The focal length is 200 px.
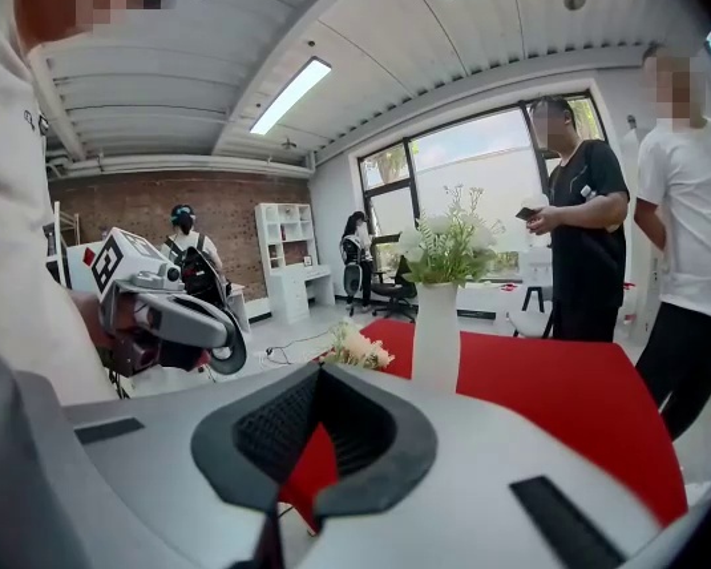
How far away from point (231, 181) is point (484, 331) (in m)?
4.116

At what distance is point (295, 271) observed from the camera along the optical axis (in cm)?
302.4

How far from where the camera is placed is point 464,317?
2557 mm

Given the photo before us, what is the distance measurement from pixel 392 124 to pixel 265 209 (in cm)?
234.3

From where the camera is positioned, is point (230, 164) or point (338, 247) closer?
point (230, 164)

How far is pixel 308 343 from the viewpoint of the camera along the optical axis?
7.661 ft

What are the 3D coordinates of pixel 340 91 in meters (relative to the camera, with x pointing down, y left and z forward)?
(-2.261, 0.090, 1.764)

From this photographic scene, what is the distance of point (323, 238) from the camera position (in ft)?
12.834

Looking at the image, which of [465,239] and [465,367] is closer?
[465,239]

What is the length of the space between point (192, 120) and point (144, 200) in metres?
1.271

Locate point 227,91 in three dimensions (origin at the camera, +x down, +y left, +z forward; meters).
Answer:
(-2.032, 1.268, 1.286)

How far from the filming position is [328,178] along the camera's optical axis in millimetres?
3446

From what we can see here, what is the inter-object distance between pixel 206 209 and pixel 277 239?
1.227 m

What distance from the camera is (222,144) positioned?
6.512ft

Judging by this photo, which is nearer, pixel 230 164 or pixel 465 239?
pixel 465 239

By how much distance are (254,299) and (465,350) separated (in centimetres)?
330.7

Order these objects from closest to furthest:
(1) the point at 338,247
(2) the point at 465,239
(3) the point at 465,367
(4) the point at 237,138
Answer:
(2) the point at 465,239 → (3) the point at 465,367 → (4) the point at 237,138 → (1) the point at 338,247

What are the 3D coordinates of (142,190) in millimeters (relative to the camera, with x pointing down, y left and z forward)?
(-1237, 2838, 1635)

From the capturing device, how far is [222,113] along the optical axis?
1.599m

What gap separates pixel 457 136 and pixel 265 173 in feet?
10.166

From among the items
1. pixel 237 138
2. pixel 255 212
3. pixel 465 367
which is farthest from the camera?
pixel 255 212

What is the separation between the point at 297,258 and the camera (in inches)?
141.58

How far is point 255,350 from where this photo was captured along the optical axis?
2190 millimetres
